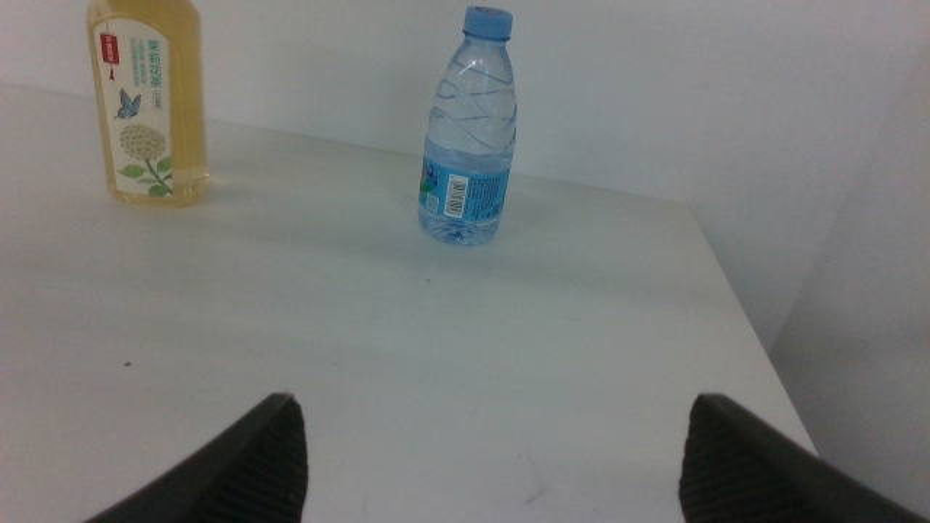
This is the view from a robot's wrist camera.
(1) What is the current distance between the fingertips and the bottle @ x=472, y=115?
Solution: The gap is 35.2 centimetres.
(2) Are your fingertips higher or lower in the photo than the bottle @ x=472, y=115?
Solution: In the photo, the fingertips appear lower than the bottle @ x=472, y=115.
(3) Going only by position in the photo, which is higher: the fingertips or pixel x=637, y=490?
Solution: In the photo, the fingertips appear higher than pixel x=637, y=490.
